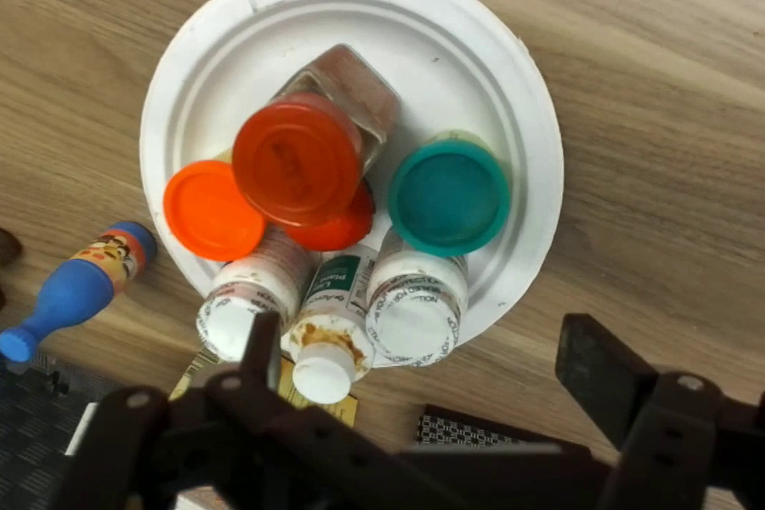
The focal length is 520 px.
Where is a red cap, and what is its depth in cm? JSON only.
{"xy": [217, 226], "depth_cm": 25.3}
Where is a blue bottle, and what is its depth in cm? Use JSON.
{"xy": [88, 279], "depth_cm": 27.7}
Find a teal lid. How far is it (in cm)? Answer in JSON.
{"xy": [448, 198], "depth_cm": 22.0}
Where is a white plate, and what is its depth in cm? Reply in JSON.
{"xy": [439, 47], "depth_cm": 23.7}
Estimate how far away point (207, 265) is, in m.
0.312
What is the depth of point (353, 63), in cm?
22.7
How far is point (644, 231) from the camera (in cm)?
26.4
